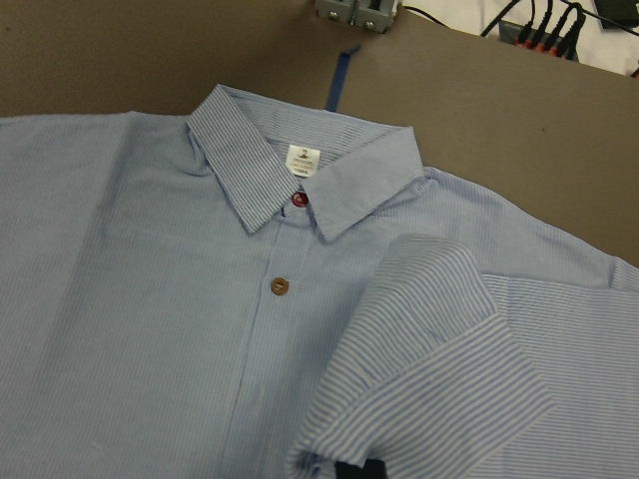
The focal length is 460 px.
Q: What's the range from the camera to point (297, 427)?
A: 31.8 centimeters
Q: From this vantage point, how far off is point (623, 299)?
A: 36.7 centimeters
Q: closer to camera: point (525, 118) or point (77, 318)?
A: point (77, 318)
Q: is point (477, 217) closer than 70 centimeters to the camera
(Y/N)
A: Y
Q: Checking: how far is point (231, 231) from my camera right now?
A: 35.5 centimeters
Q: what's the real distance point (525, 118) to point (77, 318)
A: 39.6 centimeters
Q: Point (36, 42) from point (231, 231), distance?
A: 23.3 centimeters
